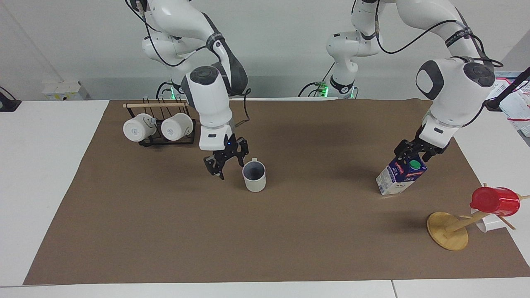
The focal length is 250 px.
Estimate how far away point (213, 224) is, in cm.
88.1
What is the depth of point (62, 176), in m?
0.977
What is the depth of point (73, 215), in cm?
88.9
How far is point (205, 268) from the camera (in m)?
0.803
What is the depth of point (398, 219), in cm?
90.4
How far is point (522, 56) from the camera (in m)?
1.978
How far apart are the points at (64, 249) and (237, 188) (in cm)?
58.9
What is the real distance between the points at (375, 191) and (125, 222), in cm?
91.3
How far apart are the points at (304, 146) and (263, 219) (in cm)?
36.5
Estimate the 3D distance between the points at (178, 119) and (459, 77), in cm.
85.7
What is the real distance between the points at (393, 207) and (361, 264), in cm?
25.0
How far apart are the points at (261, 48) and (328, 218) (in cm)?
124.5
